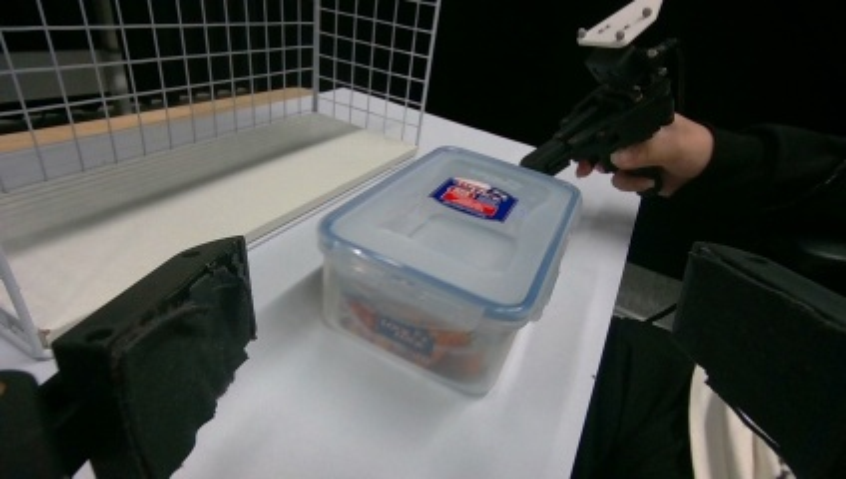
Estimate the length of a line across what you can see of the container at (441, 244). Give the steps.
Actual size ≈ 12.4 cm
Opposite edges: (341, 207), (546, 301)
Size in pixels = √((546 − 341)² + (301 − 207)²) = 226 px
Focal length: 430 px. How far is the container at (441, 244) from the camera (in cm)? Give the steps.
Distance from the camera = focal length × actual size ÷ size in pixels = 430 × 12.4 ÷ 226 = 23.6 cm
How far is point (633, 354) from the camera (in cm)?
37.9
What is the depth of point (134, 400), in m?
0.056
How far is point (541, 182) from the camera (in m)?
0.332
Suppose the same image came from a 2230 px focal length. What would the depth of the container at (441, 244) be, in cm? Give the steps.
Distance from the camera = focal length × actual size ÷ size in pixels = 2230 × 12.4 ÷ 226 = 122.4 cm
